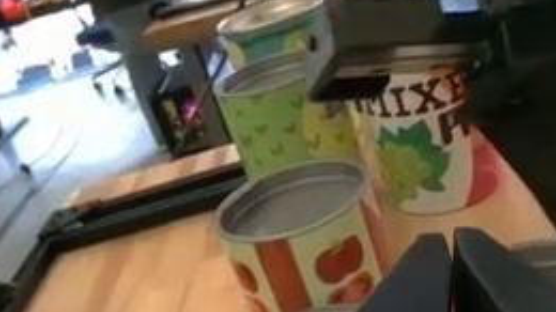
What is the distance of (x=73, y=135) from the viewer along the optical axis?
4.177 meters

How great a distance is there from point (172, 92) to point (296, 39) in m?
2.384

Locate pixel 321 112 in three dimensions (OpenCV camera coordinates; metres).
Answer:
(0.022, -0.021, 0.336)

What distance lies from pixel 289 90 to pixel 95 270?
0.487 m

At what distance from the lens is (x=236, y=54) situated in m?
0.411

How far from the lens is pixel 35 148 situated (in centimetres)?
419.1

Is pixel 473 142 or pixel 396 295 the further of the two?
pixel 473 142

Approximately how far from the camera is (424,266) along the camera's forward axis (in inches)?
3.55

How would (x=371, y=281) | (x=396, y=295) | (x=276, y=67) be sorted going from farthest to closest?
1. (x=276, y=67)
2. (x=371, y=281)
3. (x=396, y=295)

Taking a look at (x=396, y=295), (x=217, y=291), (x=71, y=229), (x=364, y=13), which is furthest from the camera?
(x=71, y=229)

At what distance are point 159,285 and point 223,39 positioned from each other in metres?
0.332

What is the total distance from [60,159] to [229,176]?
324.0cm

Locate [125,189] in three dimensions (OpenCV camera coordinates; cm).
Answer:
(-18.6, 4.1, 90.3)

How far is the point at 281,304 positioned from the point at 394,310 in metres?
0.197

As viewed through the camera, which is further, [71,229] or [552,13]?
[71,229]

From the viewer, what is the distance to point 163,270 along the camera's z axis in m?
0.701

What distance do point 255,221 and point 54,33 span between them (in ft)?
14.670

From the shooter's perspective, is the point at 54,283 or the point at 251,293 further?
the point at 54,283

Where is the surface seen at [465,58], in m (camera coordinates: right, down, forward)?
(0.057, -0.030, 0.205)

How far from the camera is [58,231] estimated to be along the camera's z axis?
32.74 inches

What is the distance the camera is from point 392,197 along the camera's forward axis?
352mm

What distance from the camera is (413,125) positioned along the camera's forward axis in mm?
322

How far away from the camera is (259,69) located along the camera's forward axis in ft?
1.230
